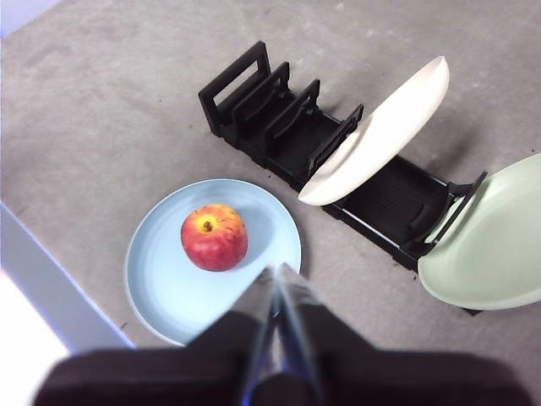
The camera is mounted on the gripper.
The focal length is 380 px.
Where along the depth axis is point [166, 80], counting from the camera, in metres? Around 0.59m.
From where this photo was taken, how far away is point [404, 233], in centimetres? It's roughly 45cm from the lens.
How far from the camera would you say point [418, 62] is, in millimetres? The depth is 576mm.
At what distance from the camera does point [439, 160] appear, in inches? It's 20in away.
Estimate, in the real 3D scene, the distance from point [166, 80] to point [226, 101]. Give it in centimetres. Around 14cm, point to point.
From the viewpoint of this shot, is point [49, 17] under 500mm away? no
